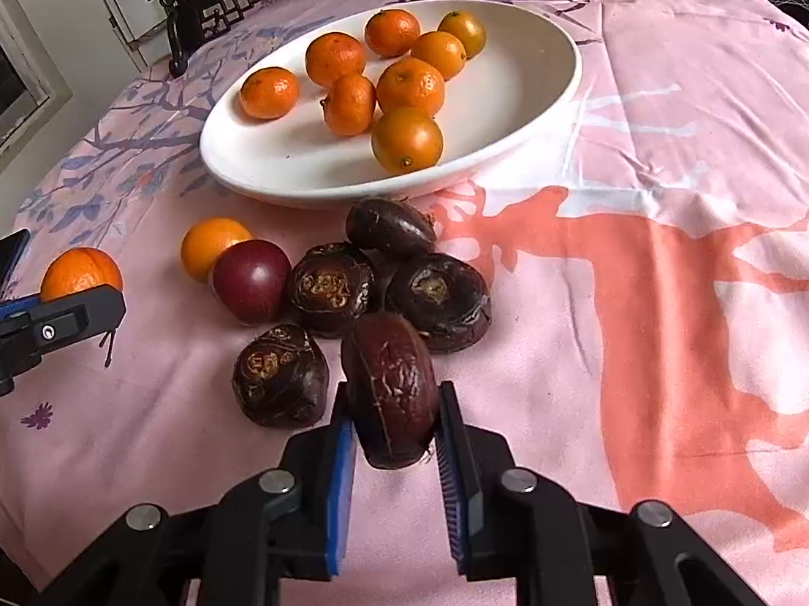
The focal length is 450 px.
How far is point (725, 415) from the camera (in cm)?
12.5
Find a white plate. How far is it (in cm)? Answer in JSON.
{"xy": [512, 90], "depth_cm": 26.5}
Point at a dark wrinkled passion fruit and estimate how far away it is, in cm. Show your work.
Position in the image: (386, 364)
Opposite edges: (379, 313), (404, 466)
Size in the image = √((404 − 379)² + (466 − 313)²) = 155 px
Physical size ≈ 4.0 cm
Depth = focal length × physical size / size in the image = 450 × 4.0 / 155 = 11.6 cm
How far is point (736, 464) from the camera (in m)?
0.114
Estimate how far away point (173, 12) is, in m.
0.497
